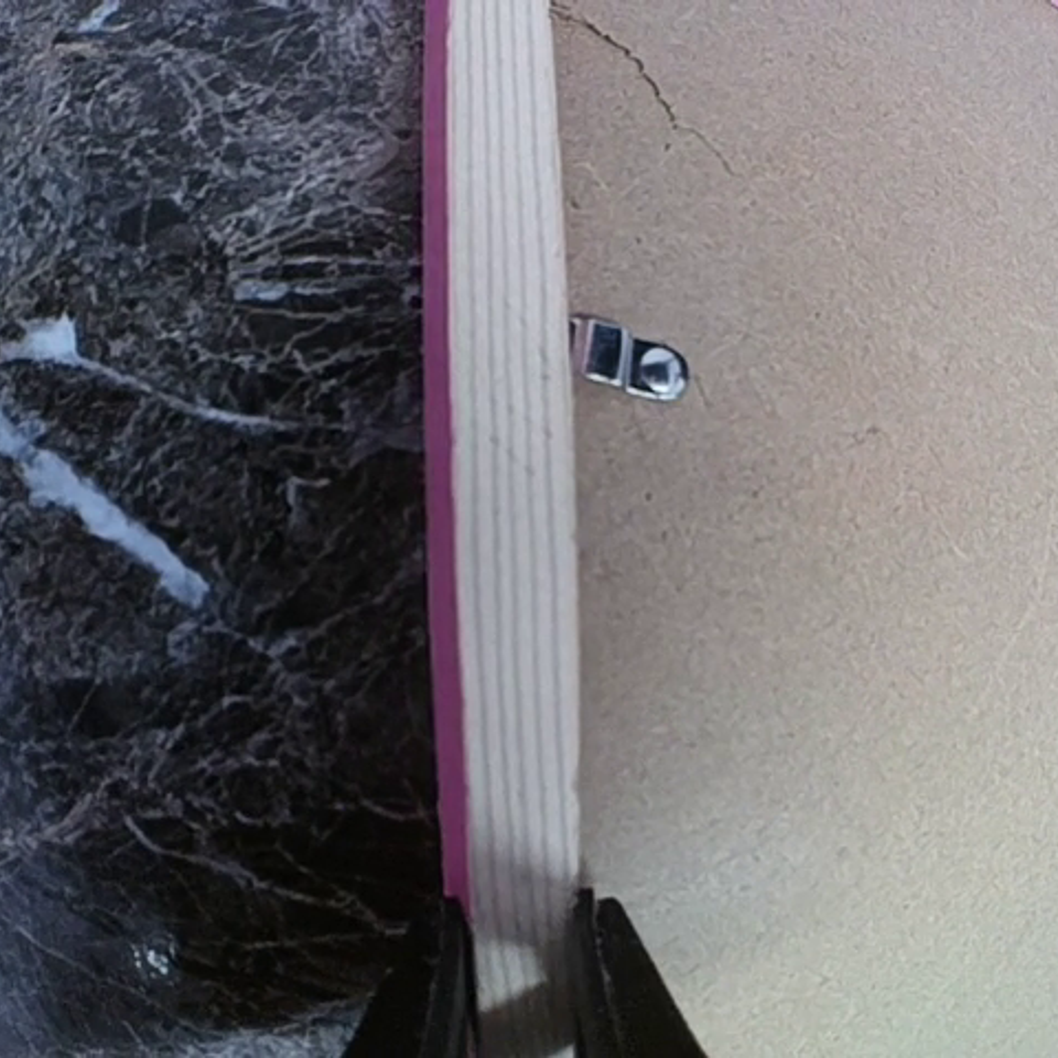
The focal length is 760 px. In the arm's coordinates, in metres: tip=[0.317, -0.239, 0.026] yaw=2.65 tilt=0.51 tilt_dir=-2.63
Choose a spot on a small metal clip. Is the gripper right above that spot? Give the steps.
Small metal clip: at (613, 358)
Going straight down, the gripper lands at: (511, 917)
Offset right in the picture ≈ 0.014 m
Offset up in the picture ≈ 0.077 m
Picture right, in the arm's axes = (cos(yaw), sin(yaw)) = (cos(2.65), sin(2.65)) = (-0.882, 0.472)
Picture up, in the arm's axes = (-sin(yaw), cos(yaw)) = (-0.472, -0.882)
Move = offset right * picture right + offset up * picture up = 0.014 * (-0.882, 0.472) + 0.077 * (-0.472, -0.882) = (-0.049, -0.061) m
Target = tip + move = (0.317, -0.239) + (-0.049, -0.061) = (0.268, -0.300) m
Length of the move = sqrt((-0.049)^2 + (-0.061)^2) = 0.078 m
Lined up (within 0.02 m)? 0.078 >= 0.02, so no
